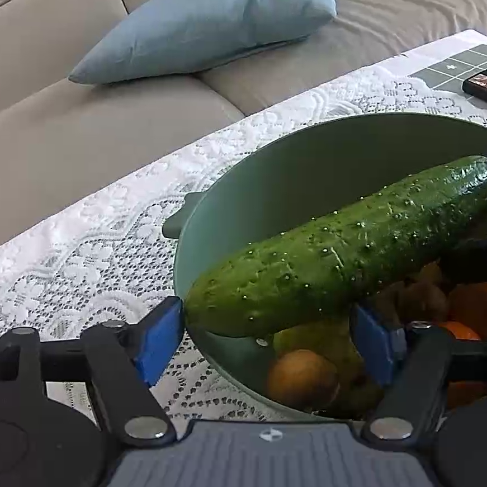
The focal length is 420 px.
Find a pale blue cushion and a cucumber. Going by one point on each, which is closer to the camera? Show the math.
Pale blue cushion: pixel (207, 22), depth ~ 59.4 cm
Cucumber: pixel (306, 274), depth ~ 13.3 cm
Comparison: 13.3 < 59.4
Closer to the camera: cucumber
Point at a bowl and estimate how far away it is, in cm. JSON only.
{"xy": [316, 170], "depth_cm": 26.1}
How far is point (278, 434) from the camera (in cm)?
5.7
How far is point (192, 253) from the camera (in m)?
0.201
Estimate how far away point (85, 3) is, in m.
0.944
